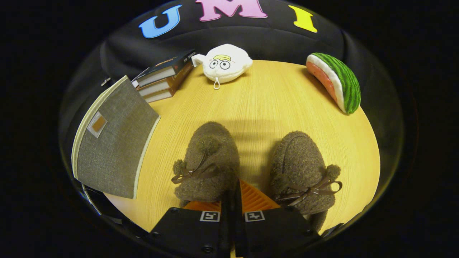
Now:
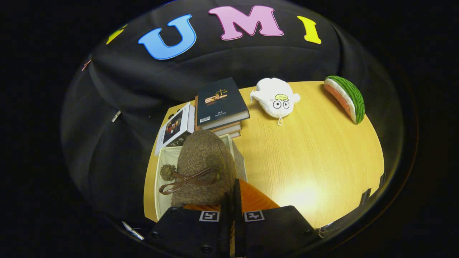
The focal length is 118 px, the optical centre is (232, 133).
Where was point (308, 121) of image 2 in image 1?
[257, 90]
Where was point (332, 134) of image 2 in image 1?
[292, 111]
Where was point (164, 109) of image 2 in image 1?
hidden
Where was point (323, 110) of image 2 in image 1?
[291, 84]
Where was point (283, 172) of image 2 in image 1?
[182, 142]
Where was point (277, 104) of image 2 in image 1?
[213, 64]
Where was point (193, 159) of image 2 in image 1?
moved
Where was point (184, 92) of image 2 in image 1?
hidden
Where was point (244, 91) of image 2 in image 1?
hidden
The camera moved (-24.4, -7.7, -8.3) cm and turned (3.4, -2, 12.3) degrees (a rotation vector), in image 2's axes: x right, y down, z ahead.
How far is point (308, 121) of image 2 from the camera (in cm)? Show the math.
Same point in image 1: (257, 90)
Lens distortion: too large to triangulate
Depth by eye ≈ 38.7 cm
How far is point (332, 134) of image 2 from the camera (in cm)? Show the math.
Same point in image 1: (292, 111)
Lens distortion: too large to triangulate
Depth by eye ≈ 32.3 cm
